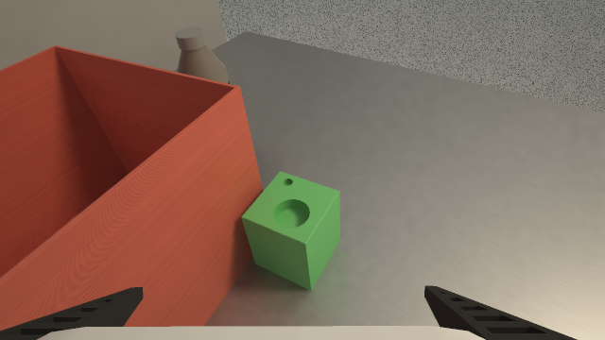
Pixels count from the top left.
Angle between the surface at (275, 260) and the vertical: 0°
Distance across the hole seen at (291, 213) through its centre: 3.0 cm
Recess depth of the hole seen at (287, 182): 0.6 cm
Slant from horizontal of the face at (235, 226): 90°
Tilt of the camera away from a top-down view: 47°
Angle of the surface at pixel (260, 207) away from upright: 90°
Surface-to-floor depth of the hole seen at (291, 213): 1.1 cm
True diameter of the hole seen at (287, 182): 0.9 cm
